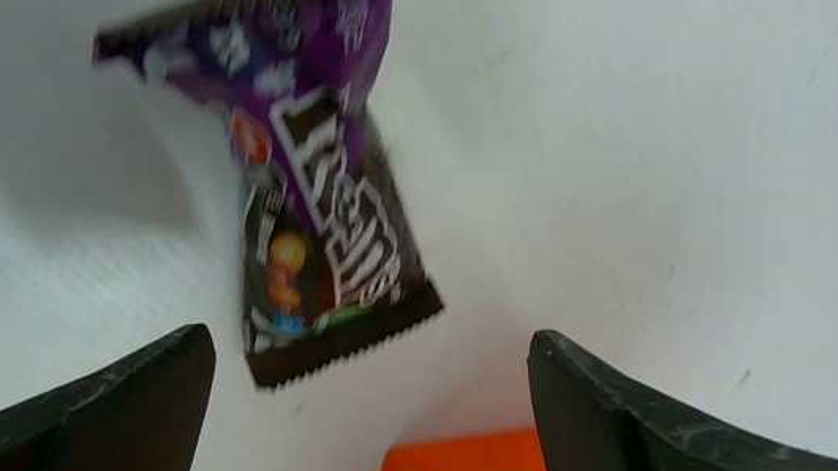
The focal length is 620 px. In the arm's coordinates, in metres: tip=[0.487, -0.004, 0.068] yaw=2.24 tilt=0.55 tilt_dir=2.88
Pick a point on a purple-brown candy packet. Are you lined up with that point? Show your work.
Purple-brown candy packet: at (280, 52)
Going straight down, the gripper lands at: (354, 322)
Offset right in the picture ≈ -0.013 m
Offset up in the picture ≈ 0.068 m
Picture right, in the arm's axes = (cos(yaw), sin(yaw)) = (cos(2.24), sin(2.24)) = (-0.620, 0.784)
Picture up, in the arm's axes = (-sin(yaw), cos(yaw)) = (-0.784, -0.620)
Move = offset right × picture right + offset up × picture up = -0.013 × (-0.620, 0.784) + 0.068 × (-0.784, -0.620) = (-0.045, -0.052) m
Goal = tip + move = (0.487, -0.004) + (-0.045, -0.052) = (0.442, -0.056) m
Length of the move = √((-0.045)² + (-0.052)²) = 0.069 m
Lined up (within 0.02 m)? 0.069 ≥ 0.02, so no
